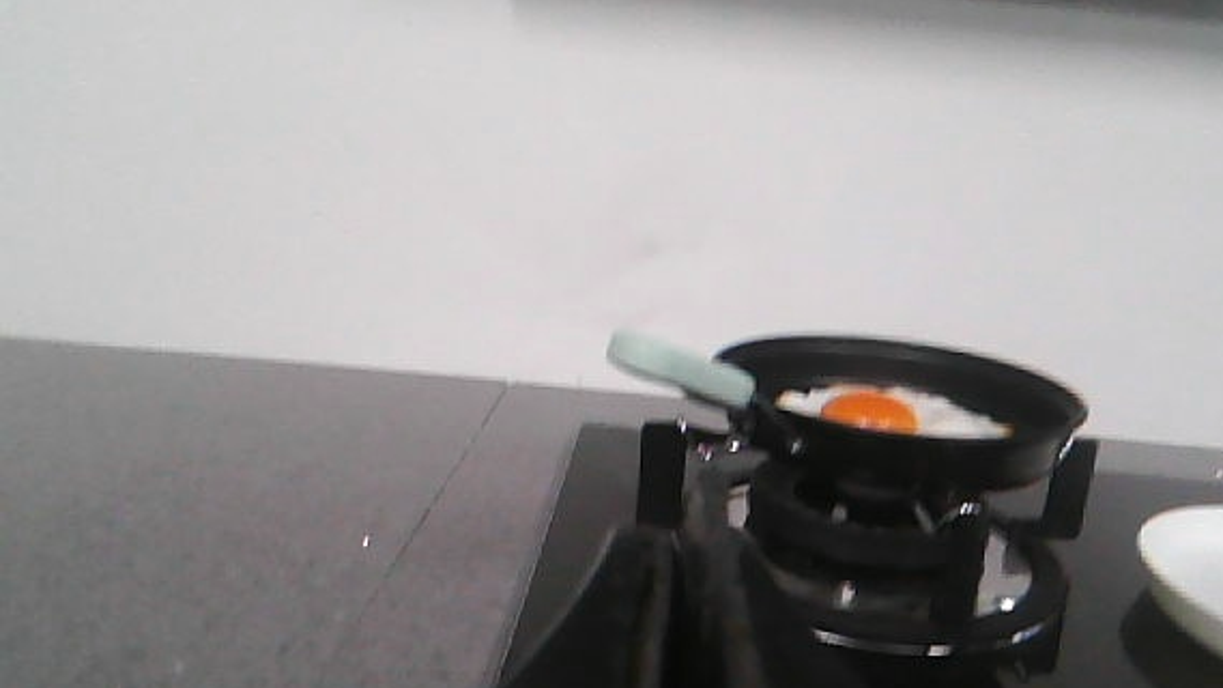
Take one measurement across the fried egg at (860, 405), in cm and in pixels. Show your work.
Real size ≈ 9.7 cm
Edge pixels: (777, 398), (991, 418)
Apparent size = sqrt((991 - 777)^2 + (418 - 398)^2) = 215 px
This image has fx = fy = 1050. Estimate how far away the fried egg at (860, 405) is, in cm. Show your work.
Distance = focal length * real size / apparent size = 1050 * 9.7 / 215 = 47.4 cm
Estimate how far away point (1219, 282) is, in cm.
73.0
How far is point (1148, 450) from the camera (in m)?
0.739
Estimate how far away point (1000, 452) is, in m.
0.400
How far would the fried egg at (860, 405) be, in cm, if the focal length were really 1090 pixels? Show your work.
Distance = focal length * real size / apparent size = 1090 * 9.7 / 215 = 49.2 cm
